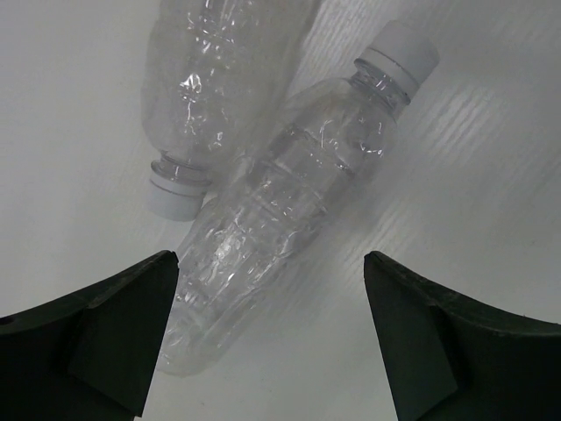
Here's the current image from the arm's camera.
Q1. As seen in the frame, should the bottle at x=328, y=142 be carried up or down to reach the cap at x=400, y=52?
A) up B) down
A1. A

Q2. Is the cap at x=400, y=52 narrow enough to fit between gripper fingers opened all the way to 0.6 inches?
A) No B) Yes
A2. A

